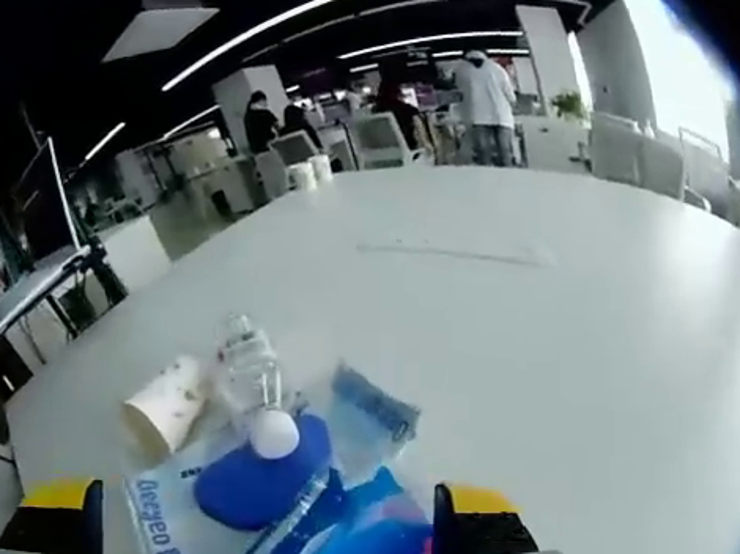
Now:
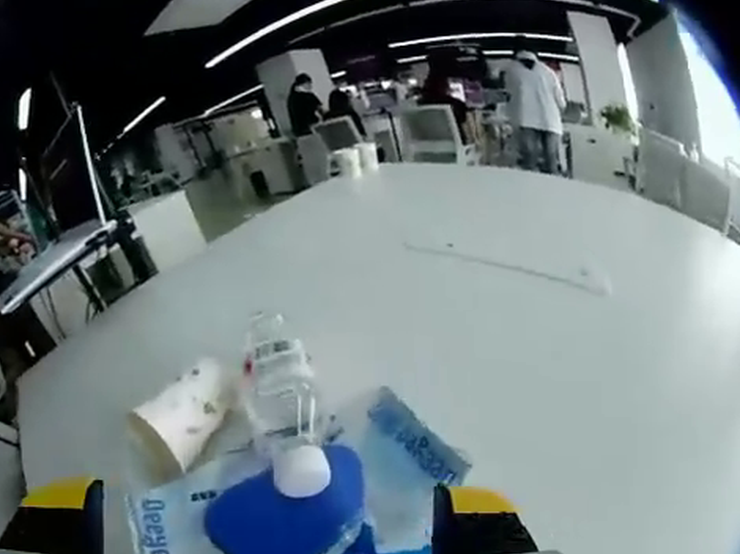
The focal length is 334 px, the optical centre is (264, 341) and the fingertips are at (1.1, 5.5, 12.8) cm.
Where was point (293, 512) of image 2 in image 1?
[270, 472]
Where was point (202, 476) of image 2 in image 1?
[189, 455]
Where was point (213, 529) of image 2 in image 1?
[202, 499]
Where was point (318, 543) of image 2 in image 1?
[295, 494]
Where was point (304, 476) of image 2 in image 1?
[276, 437]
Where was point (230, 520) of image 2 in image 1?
[217, 488]
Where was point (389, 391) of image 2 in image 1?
[345, 364]
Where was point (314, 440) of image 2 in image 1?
[282, 408]
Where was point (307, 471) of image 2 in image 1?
[278, 433]
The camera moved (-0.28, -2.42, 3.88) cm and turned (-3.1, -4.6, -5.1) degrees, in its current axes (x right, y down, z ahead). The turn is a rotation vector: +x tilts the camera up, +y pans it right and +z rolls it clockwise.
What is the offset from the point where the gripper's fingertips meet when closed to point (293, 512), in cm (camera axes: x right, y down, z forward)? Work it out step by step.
Match in image 1: (270, 472)
Lens distortion: too large to triangulate
Depth by eye: about 18.6 cm
Right of the camera: about 1.8 cm
Down from the camera: about 10.6 cm
From the fingertips = (right, down, depth) - fingertips = (1.8, 10.6, 18.6) - (1.1, 5.5, 12.8) = (0.7, 5.1, 5.8) cm
Between the fingers? no
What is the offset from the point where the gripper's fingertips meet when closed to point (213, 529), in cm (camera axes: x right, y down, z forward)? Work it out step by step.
Match in image 1: (202, 499)
Lens distortion: too large to triangulate
Depth by eye: about 19.2 cm
Right of the camera: about -3.4 cm
Down from the camera: about 12.4 cm
From the fingertips = (right, down, depth) - fingertips = (-3.4, 12.4, 19.2) - (1.1, 5.5, 12.8) = (-4.5, 6.9, 6.4) cm
Between the fingers? no
